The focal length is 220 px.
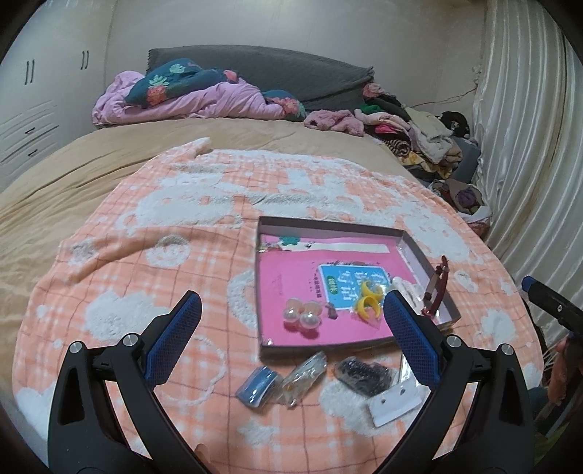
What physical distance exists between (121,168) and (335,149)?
2.886ft

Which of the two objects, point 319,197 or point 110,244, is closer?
point 110,244

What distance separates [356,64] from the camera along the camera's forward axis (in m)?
1.656

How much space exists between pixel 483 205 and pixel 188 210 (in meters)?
1.835

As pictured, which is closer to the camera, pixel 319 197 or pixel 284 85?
pixel 319 197

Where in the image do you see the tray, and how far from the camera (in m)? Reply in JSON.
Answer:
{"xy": [327, 226], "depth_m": 0.403}

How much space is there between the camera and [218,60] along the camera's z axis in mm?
1473

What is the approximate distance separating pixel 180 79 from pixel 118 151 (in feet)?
2.437

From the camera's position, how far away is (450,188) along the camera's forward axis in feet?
4.516

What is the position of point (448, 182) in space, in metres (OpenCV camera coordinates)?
(1.250, -0.396, 1.429)

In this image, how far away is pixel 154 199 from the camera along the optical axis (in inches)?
16.56

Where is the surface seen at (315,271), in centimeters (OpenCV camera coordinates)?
(3.8, 6.0, 33.8)

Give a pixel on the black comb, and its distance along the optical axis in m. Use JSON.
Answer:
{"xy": [364, 376], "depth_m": 0.195}

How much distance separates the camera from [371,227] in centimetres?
41.8

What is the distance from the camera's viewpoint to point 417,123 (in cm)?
152.2

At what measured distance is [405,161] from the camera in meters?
1.514

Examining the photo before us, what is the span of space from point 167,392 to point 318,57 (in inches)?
92.48

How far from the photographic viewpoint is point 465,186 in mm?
1327

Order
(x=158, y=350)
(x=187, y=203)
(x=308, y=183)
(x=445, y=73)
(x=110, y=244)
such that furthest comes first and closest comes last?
(x=445, y=73) > (x=308, y=183) > (x=187, y=203) > (x=110, y=244) > (x=158, y=350)
